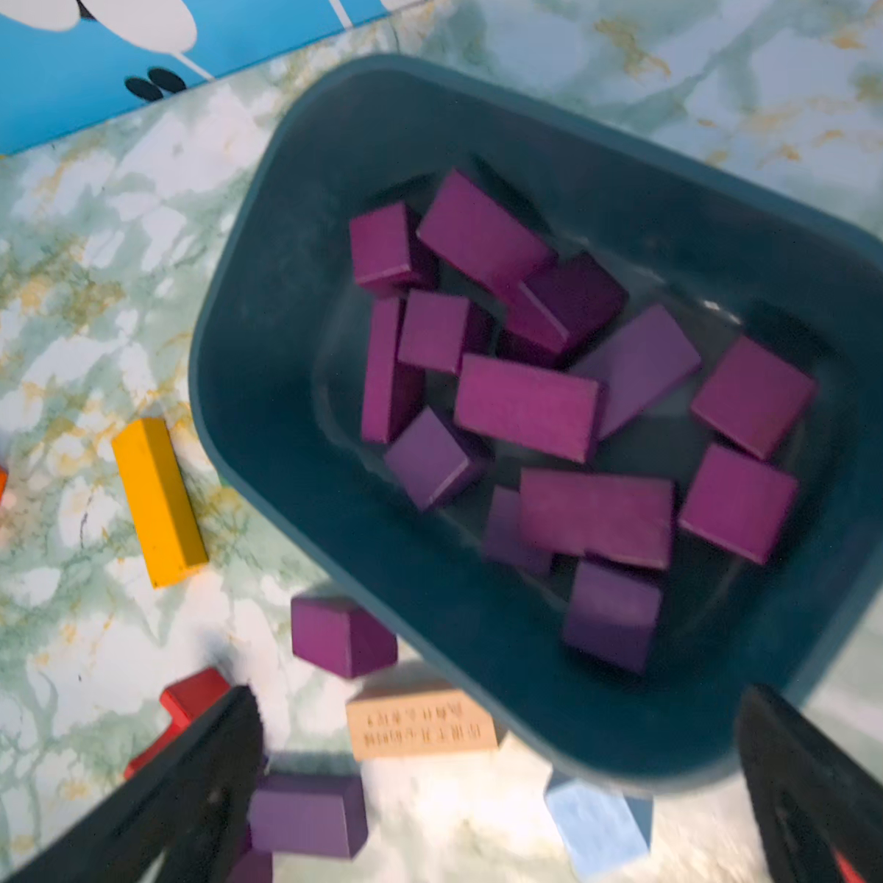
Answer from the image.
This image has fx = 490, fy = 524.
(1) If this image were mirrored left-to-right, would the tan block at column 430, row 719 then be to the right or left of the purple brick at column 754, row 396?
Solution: right
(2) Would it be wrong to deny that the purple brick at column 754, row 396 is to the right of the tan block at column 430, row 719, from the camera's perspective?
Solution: yes
